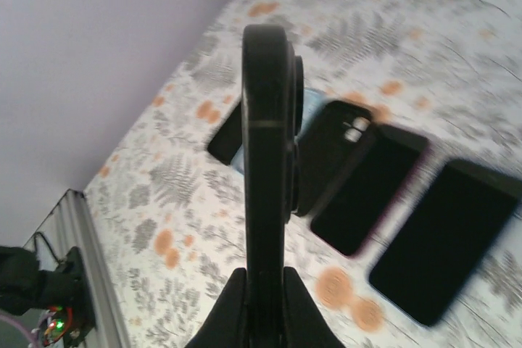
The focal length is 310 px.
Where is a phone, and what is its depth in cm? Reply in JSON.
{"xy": [429, 261], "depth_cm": 26.8}
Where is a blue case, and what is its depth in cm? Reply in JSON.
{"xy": [316, 98], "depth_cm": 43.1}
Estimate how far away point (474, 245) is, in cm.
25.4
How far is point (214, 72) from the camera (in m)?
0.622
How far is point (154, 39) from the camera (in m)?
0.716
